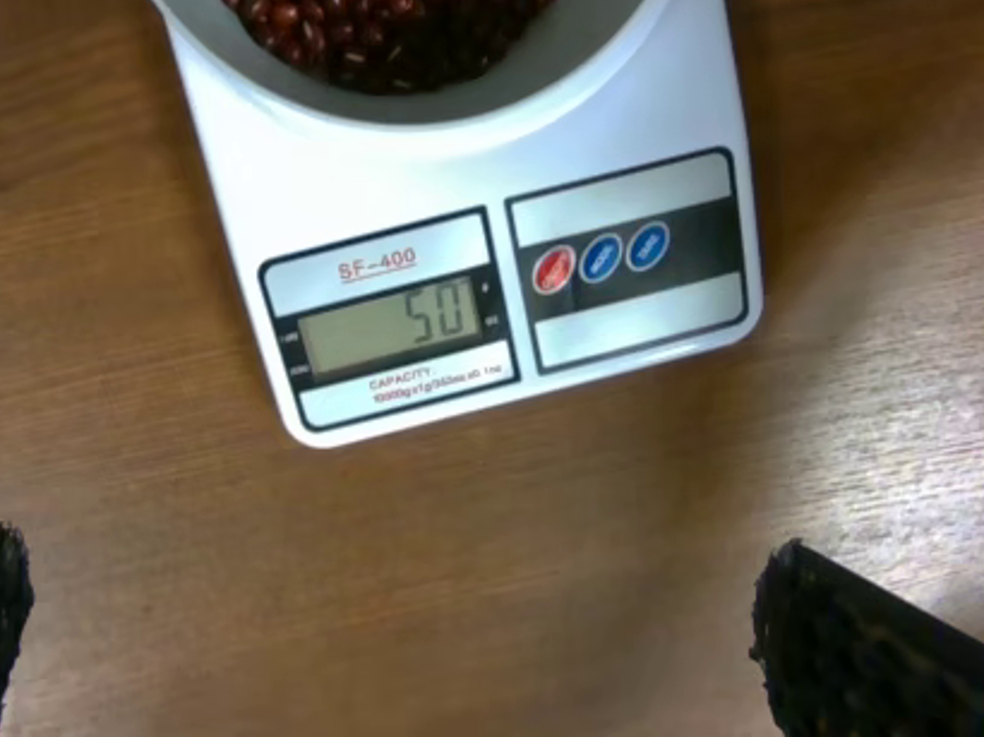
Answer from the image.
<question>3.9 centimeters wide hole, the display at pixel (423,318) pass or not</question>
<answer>Yes</answer>
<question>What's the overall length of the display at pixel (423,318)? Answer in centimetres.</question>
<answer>5.1 centimeters</answer>
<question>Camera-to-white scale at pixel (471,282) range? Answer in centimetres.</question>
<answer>23.0 centimeters</answer>
